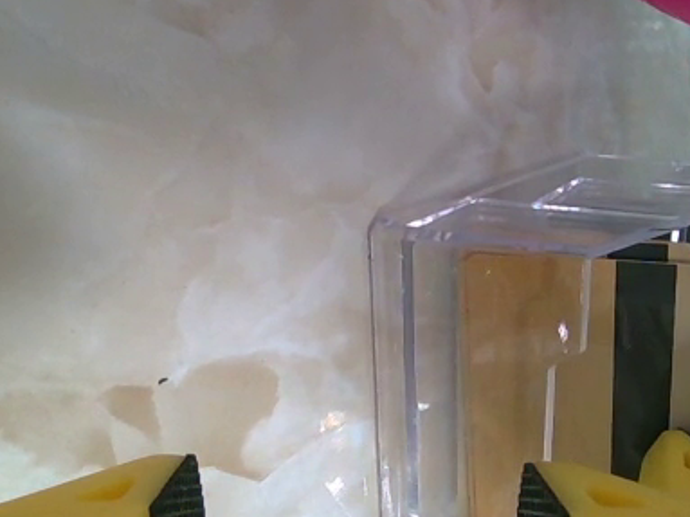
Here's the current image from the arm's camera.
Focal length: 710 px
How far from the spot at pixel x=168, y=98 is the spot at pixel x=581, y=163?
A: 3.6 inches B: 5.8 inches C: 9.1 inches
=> B
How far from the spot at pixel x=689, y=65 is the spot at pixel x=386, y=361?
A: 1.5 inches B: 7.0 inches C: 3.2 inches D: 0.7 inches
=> B
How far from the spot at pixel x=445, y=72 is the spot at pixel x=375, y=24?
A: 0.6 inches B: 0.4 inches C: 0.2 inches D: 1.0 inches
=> D
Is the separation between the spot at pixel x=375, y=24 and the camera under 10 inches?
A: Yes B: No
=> A
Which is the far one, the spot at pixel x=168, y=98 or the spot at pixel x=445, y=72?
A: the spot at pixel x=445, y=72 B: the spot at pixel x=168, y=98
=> A
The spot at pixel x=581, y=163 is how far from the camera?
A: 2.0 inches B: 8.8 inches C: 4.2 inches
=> B
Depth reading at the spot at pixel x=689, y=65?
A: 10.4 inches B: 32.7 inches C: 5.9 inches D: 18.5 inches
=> A
